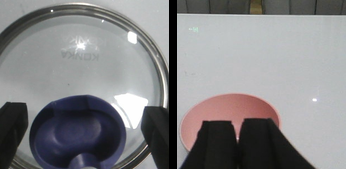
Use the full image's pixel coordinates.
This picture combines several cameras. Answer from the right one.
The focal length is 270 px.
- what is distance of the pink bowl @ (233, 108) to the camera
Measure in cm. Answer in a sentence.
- In camera coordinates, the pink bowl @ (233, 108) has a depth of 43.0 cm.
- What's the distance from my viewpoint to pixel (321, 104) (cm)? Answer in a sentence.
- In camera coordinates, pixel (321, 104) has a depth of 50.0 cm.
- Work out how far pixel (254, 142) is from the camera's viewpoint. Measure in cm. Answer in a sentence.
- Pixel (254, 142) appears at a camera distance of 10.1 cm.
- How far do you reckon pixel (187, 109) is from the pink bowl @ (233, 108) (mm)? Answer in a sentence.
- The vector from pixel (187, 109) to the pink bowl @ (233, 108) has a length of 108 mm.
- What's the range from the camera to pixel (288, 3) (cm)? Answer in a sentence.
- Along the camera's viewing axis, pixel (288, 3) is 124.7 cm out.
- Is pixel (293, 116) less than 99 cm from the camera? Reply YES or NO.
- YES
